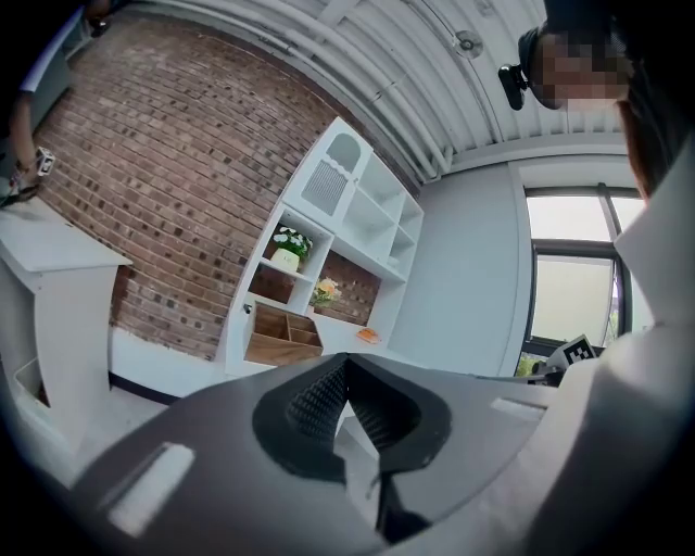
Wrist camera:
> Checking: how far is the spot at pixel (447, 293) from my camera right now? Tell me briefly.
The spot at pixel (447, 293) is at a depth of 4.1 feet.
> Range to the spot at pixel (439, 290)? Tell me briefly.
The spot at pixel (439, 290) lies at roughly 4.3 feet from the camera.
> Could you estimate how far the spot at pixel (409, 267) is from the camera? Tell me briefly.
The range from the camera to the spot at pixel (409, 267) is 4.1 feet.
